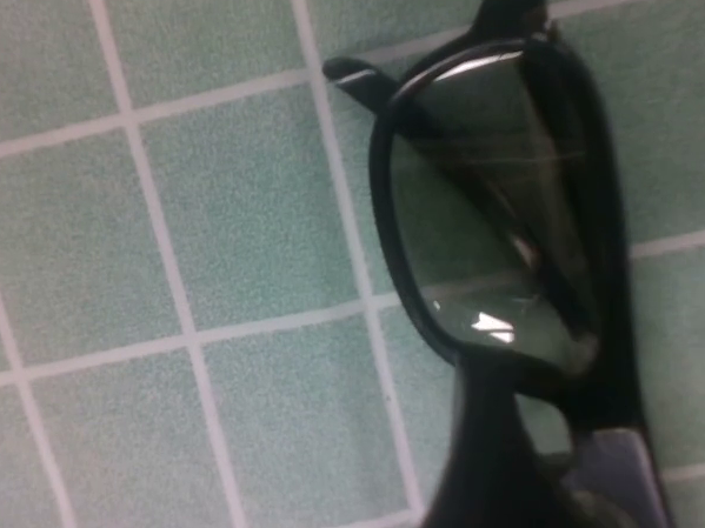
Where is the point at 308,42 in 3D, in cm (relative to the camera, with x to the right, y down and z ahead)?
(-0.9, -4.4, 14.3)

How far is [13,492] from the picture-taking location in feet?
0.54

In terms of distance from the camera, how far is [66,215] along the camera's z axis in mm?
152

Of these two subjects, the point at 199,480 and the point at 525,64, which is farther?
the point at 199,480

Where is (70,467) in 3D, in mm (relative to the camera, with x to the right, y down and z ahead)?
(-65, 47, 162)

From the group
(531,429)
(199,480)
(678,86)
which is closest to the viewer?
(531,429)

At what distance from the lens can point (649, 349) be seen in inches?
5.85

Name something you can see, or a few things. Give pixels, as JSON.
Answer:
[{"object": "glasses", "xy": [493, 218]}]

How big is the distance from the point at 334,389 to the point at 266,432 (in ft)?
0.06

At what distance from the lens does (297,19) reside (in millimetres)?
142

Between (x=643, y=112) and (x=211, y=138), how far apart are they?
0.09 metres

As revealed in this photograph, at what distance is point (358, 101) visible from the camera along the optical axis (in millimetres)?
143

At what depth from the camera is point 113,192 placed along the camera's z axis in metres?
0.15

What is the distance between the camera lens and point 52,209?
0.498 feet

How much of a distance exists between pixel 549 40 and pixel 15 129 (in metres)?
0.11

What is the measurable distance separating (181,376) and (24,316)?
3.7 cm

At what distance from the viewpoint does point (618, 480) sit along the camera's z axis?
14.6cm
